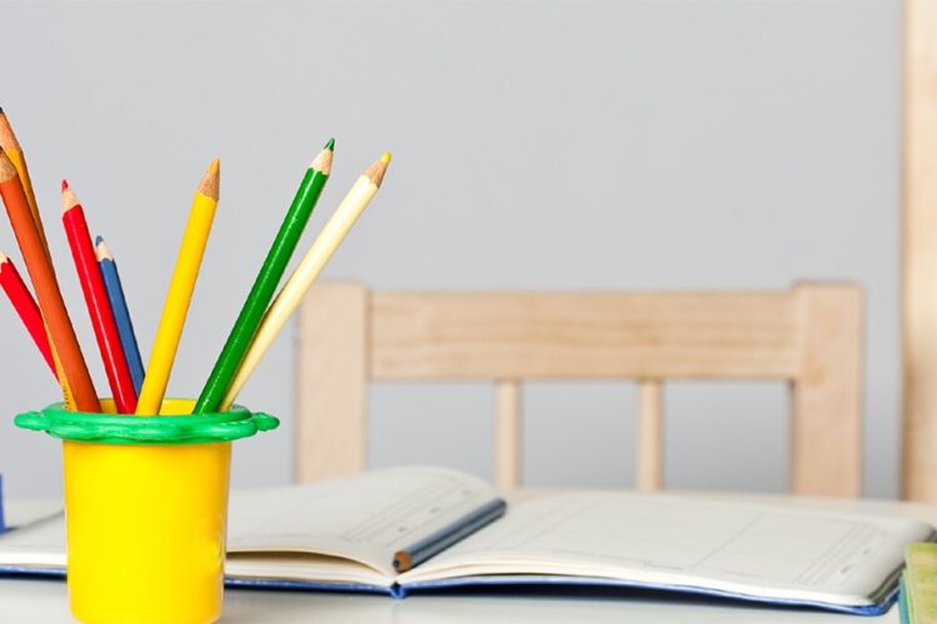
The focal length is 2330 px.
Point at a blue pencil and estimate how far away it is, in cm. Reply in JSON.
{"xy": [120, 312], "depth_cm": 70.4}
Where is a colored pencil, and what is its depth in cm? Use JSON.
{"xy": [265, 282], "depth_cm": 69.2}
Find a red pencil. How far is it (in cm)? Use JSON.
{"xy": [96, 302], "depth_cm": 70.4}
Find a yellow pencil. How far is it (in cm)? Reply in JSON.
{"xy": [307, 271], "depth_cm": 69.1}
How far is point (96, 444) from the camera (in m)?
0.696
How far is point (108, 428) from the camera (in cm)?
68.8
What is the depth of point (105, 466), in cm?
69.5
